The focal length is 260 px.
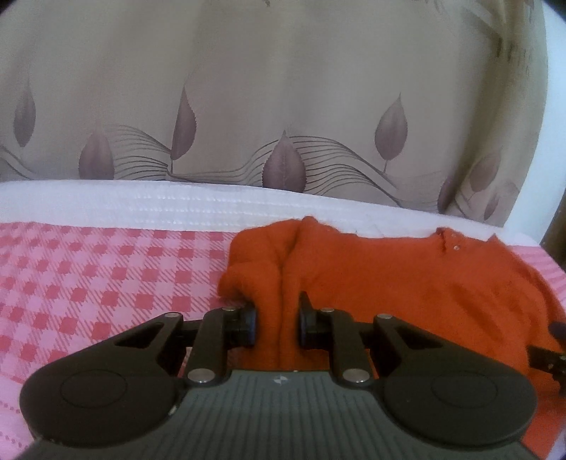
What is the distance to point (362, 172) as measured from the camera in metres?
0.34

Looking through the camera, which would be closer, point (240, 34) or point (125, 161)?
point (240, 34)

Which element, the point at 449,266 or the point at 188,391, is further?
the point at 449,266

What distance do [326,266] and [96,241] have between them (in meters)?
0.19

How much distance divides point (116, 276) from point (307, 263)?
0.453 ft

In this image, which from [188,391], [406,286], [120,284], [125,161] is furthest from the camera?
[125,161]

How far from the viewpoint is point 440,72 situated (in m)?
0.25

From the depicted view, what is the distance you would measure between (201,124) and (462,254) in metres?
0.33

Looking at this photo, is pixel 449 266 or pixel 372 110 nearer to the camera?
pixel 449 266

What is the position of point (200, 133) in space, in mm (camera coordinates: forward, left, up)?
(263, 83, 110)

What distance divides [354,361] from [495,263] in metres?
0.29

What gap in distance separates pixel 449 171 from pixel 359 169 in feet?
0.54

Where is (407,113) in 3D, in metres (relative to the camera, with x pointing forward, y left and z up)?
(0.289, -0.170, 0.159)

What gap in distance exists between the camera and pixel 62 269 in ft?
0.51

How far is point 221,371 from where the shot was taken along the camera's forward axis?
61mm

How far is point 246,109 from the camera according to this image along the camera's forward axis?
0.850ft

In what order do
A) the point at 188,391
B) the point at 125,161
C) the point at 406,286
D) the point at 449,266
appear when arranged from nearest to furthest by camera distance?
1. the point at 188,391
2. the point at 406,286
3. the point at 449,266
4. the point at 125,161

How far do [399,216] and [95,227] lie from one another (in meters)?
0.36

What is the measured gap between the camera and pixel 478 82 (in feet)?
0.85

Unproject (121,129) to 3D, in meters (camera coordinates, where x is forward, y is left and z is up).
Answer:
(0.248, 0.179, 0.122)

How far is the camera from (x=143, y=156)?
0.27 metres

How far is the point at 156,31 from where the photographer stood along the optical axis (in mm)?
185

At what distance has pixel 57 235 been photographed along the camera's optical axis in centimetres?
18.4
